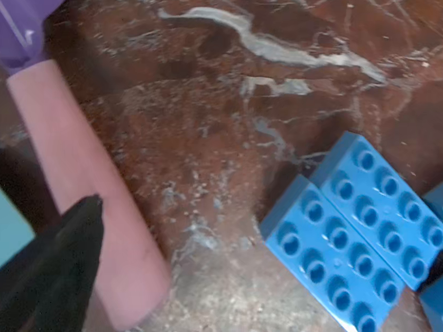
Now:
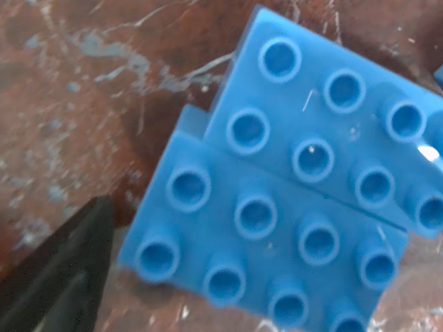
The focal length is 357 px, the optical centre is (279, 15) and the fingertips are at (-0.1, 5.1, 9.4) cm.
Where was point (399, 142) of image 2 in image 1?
[409, 223]
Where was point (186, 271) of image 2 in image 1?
[301, 259]
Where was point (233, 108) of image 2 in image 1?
[342, 177]
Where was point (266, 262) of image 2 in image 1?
[337, 269]
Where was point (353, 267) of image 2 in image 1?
[377, 288]
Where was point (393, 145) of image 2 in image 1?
[406, 223]
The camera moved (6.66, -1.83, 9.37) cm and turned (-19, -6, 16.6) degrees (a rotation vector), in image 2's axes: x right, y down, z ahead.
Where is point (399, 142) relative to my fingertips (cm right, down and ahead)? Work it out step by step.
Match in image 1: (409, 223)
Lens distortion: small, but non-square pixels can throw off triangulation
Depth by eye ~ 8.5 cm
Right of the camera ~ 2.9 cm
Down from the camera ~ 2.8 cm
From the fingertips = (right, down, depth) - fingertips = (2.9, 2.8, 8.5) - (-0.1, 5.1, 9.4) = (3.0, -2.3, -0.9) cm
If I closed now, would that point be between the fingertips? no
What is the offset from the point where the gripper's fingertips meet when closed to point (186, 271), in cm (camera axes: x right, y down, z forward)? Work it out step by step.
Match in image 1: (301, 259)
Lens distortion: small
With the camera's turn undone = (301, 259) rotated by (19, 6, -16.6) degrees = (378, 99)
Shift in x = 378 - 186 = 192 px
Pixels from centre = 378 - 279 = 99 px
Depth = (focal length * move right - pixels from centre * move ahead) / shift = (357 * 6.66 - 99 * 9.37) / 192 = (2377.62 - 927.63) / 192 = 1449.99 / 192 = 7.6 cm
Right of the camera ~ -2.0 cm
Down from the camera ~ 5.1 cm
From the fingertips = (right, down, depth) - fingertips = (-2.0, 5.1, 7.6) - (-0.1, 5.1, 9.4) = (-1.9, 0.0, -1.8) cm
If I closed now, would that point be between the fingertips? yes
